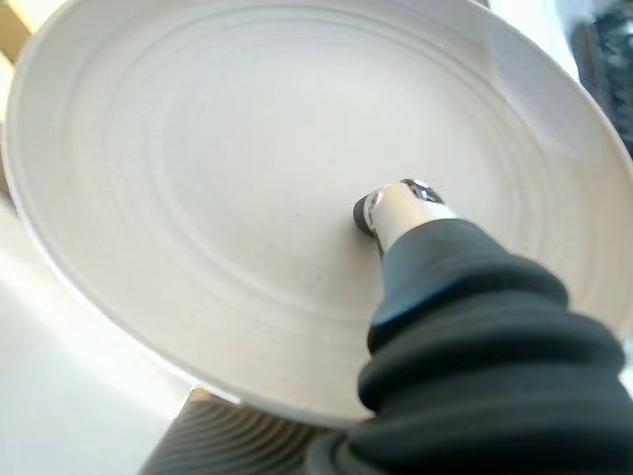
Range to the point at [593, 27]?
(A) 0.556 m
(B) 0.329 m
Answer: (B) 0.329 m
